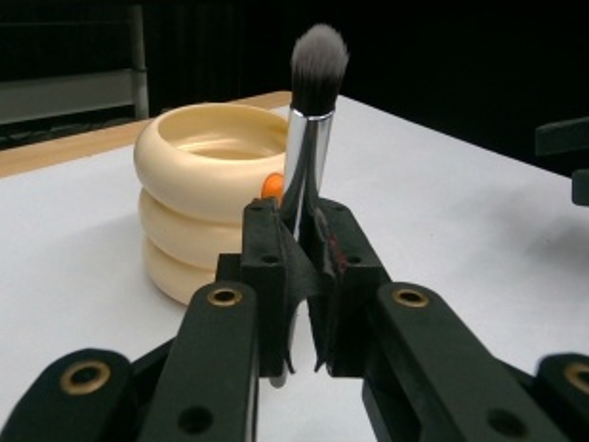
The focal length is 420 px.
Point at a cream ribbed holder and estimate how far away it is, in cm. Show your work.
Pixel: (210, 145)
Endpoints: (147, 274), (235, 105)
Apparent size = √((235 − 147)² + (274 − 105)²) = 191 px
Real size ≈ 11.8 cm
Distance = focal length × real size ÷ apparent size = 420 × 11.8 ÷ 191 = 25.9 cm
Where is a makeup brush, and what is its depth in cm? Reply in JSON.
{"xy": [321, 56], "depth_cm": 7.7}
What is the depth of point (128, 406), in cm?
5.5
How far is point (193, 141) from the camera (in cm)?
26.7
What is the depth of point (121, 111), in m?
2.144
